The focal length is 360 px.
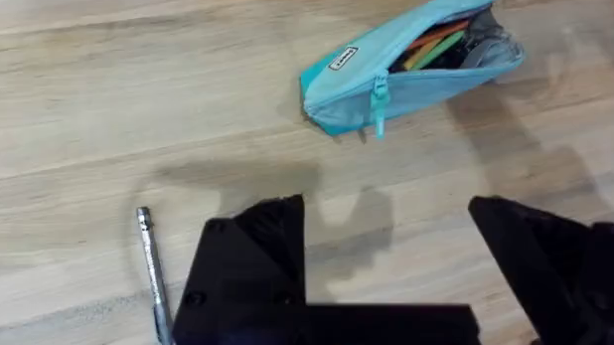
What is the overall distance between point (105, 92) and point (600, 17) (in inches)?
24.21

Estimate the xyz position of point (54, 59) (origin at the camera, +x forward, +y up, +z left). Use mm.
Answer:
(361, 113, 252)

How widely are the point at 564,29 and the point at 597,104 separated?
107 mm

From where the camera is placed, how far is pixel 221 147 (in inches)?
15.19

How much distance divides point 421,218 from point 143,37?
36.3 cm

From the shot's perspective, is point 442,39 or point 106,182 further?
point 442,39

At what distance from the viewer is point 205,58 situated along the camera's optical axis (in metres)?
0.388

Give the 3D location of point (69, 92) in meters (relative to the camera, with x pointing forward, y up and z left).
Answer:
(0.362, 0.079, 0.238)

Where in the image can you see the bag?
[408, 69]

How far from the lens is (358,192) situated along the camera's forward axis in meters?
0.410

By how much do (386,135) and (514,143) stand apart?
6.56 inches

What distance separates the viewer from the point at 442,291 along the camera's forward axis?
1.387ft

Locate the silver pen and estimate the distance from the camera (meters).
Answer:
(155, 284), 0.362 meters

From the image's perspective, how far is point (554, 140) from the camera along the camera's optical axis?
0.460m

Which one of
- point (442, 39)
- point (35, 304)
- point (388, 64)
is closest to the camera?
point (388, 64)

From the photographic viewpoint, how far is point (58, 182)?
0.356 m

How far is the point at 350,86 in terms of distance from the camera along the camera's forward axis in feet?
1.067

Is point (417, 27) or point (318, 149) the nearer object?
point (417, 27)

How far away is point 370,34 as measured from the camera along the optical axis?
379 millimetres
